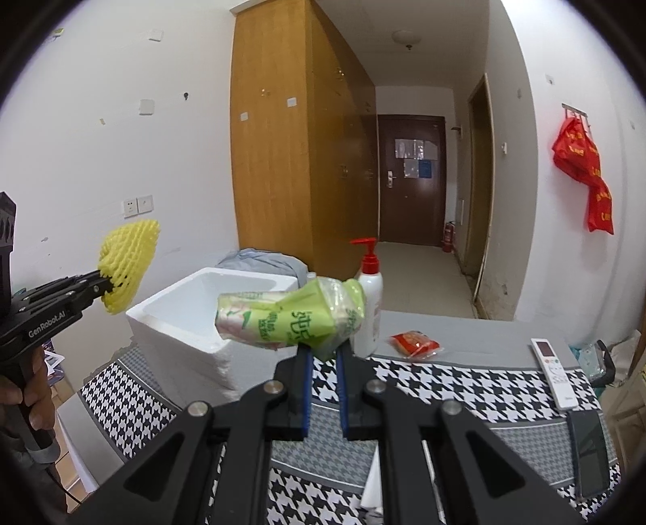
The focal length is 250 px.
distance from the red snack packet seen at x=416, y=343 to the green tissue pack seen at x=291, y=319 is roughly 0.36 m
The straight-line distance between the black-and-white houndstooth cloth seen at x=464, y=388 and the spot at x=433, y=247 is 3.65 m.
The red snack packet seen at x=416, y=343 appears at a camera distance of 0.40 m.
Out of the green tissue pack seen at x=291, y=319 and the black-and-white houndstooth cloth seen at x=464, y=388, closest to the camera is the green tissue pack.
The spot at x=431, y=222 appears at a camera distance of 3.51 m.
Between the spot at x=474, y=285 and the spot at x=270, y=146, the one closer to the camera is the spot at x=270, y=146.
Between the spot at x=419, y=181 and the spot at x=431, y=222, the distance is 0.66 m.
